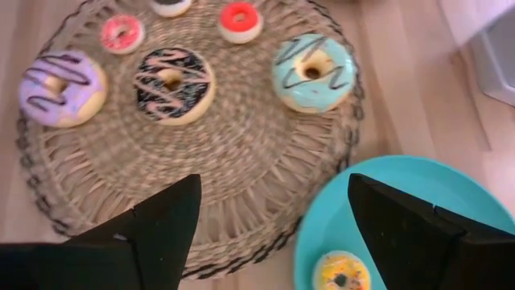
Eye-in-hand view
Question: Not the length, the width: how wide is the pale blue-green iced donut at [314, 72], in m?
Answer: 0.079

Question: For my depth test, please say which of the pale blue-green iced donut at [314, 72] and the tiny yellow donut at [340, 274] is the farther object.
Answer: pale blue-green iced donut

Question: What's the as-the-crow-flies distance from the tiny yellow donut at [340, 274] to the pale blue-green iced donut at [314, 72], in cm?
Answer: 19.4

